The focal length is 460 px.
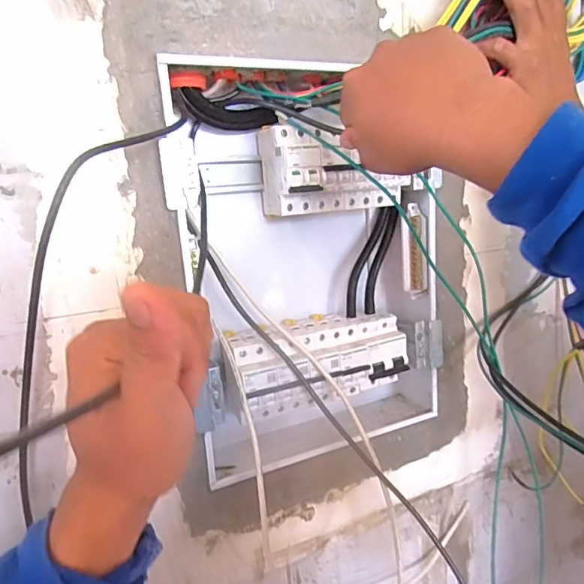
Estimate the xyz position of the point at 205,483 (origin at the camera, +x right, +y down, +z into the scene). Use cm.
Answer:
(-8.4, 18.5, 44.8)

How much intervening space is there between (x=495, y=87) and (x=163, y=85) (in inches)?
10.00

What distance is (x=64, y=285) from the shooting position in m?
0.375

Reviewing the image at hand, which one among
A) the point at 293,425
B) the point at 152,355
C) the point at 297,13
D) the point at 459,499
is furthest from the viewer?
the point at 459,499

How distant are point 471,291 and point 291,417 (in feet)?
0.849

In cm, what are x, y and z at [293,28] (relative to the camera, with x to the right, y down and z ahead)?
(0.1, -24.0, 42.2)

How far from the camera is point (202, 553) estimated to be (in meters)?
0.464

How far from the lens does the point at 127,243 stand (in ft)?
1.280

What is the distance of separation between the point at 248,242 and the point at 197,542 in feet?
1.021

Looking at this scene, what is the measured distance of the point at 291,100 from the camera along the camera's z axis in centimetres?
43.5

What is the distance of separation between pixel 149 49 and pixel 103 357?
280 mm

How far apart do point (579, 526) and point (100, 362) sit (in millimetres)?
813

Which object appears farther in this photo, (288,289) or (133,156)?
(288,289)

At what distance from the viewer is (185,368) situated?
23.1 cm

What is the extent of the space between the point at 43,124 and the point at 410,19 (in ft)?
1.193

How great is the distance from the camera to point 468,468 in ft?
1.985

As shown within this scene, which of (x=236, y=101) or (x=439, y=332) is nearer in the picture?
(x=236, y=101)

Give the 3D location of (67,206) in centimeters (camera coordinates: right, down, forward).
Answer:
(-18.0, -6.8, 37.0)

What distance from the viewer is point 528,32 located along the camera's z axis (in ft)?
1.460

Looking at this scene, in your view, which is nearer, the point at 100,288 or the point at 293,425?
the point at 100,288

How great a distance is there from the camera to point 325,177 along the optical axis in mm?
446

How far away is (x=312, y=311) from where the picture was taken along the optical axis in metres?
0.551

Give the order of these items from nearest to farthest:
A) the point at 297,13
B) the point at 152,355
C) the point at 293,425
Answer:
the point at 152,355 → the point at 297,13 → the point at 293,425
